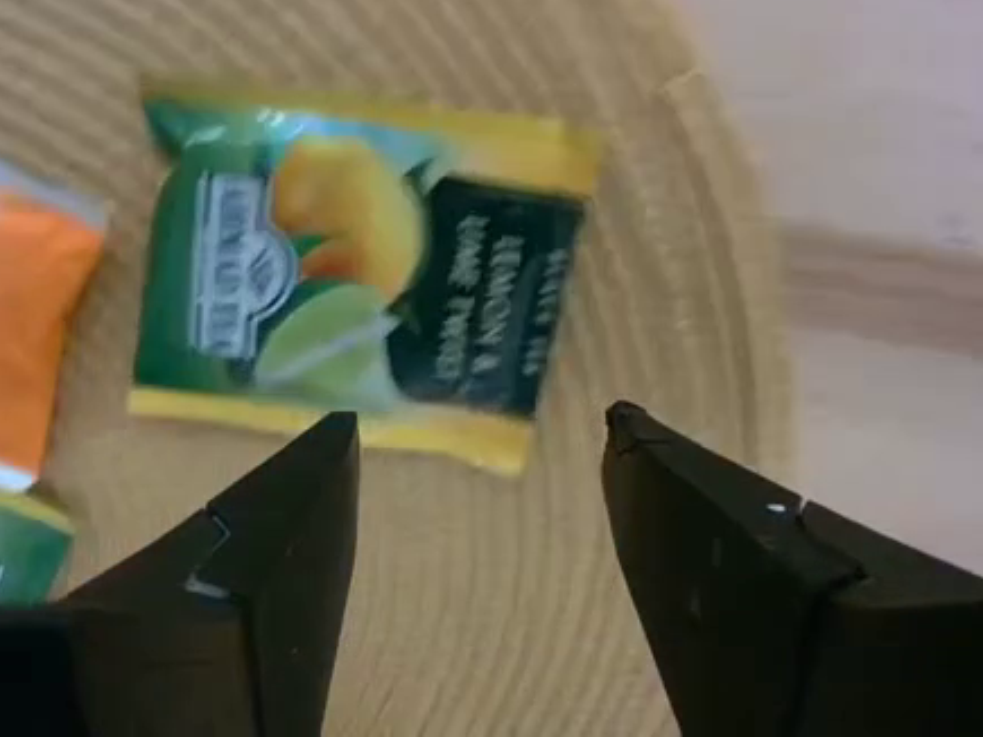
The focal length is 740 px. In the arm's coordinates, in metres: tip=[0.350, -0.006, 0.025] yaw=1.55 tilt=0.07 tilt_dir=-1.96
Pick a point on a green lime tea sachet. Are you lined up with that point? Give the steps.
Green lime tea sachet: at (367, 224)
Spot straight below the gripper: (494, 373)
Error right in the picture ≈ -0.023 m
Error up in the picture ≈ 0.029 m
Picture right, in the arm's axes = (cos(yaw), sin(yaw)) = (cos(1.55), sin(1.55)) = (0.021, 1.000)
Picture up, in the arm's axes = (-sin(yaw), cos(yaw)) = (-1.000, 0.021)
Move = error right × picture right + error up × picture up = -0.023 × (0.021, 1.000) + 0.029 × (-1.000, 0.021) = (-0.029, -0.022) m
Target = tip + move = (0.350, -0.006) + (-0.029, -0.022) = (0.321, -0.028) m
Length of the move = √((-0.029)² + (-0.022)²) = 0.036 m
Lined up (within 0.02 m)? 0.036 ≥ 0.02, so no
